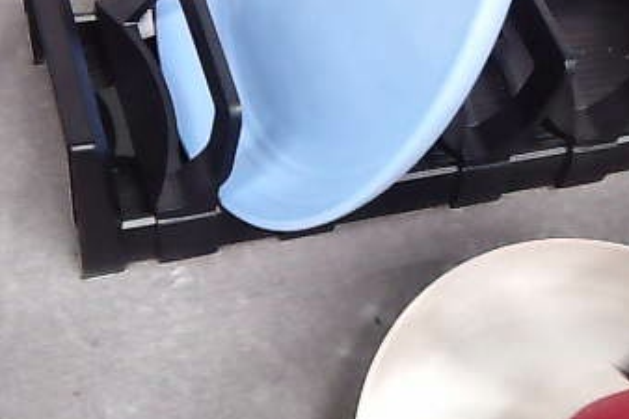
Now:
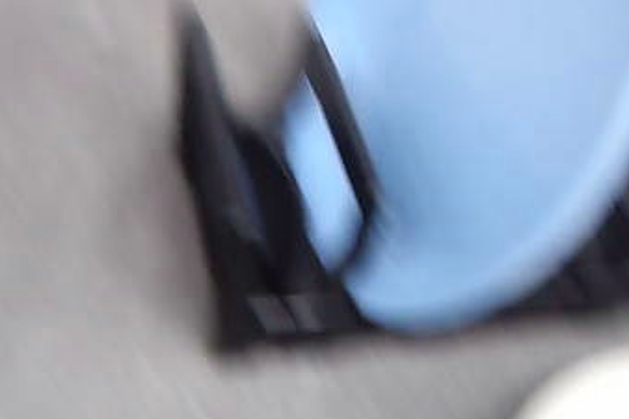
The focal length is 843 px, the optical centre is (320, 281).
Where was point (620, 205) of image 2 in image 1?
[504, 78]
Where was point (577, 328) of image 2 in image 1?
[458, 210]
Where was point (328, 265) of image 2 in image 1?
[196, 165]
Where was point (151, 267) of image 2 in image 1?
[10, 168]
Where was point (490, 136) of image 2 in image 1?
[356, 27]
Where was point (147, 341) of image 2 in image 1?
[11, 252]
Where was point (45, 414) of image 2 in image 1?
out of view
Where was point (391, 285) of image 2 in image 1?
[262, 186]
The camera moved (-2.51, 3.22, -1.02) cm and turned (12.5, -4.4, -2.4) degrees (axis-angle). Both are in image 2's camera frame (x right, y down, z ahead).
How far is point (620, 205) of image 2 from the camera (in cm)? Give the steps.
Match in image 1: (504, 78)
Lens distortion: small
With the camera's turn undone = (504, 78) rotated by (-12.5, 4.4, 2.4) degrees = (572, 273)
Disparity in y = 273 - 205 = 68 px
Pixels from centre = 273 - 281 = -8 px
Depth = (focal length * move down - pixels from centre * move ahead) / disparity = (843 * 3.22 - (-8) * (-1.02)) / 68 = (2714.46 - 8.16) / 68 = 2706.3 / 68 = 39.8 cm
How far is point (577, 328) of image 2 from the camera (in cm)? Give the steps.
Match in image 1: (458, 210)
Lens distortion: small
With the camera's turn undone = (458, 210) rotated by (-12.5, 4.4, 2.4) degrees = (526, 403)
Disparity in y = 403 - 328 = 75 px
Pixels from centre = 403 - 281 = 122 px
Depth = (focal length * move down - pixels from centre * move ahead) / disparity = (843 * 3.22 - 122 * (-1.02)) / 75 = (2714.46 - (-124.44)) / 75 = 2838.9 / 75 = 37.9 cm
